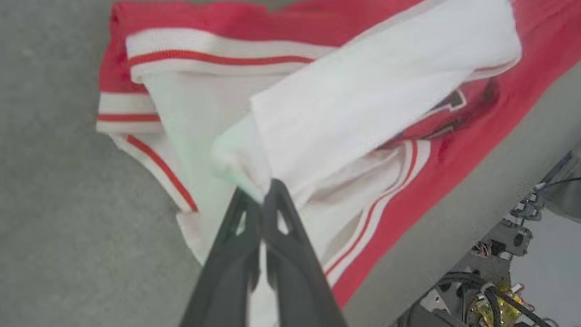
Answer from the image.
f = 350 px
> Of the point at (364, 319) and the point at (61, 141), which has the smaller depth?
The point at (61, 141)
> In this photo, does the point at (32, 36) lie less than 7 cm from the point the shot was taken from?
No
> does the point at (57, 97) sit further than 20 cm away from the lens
No
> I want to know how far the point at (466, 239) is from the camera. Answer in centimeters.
32.1 cm
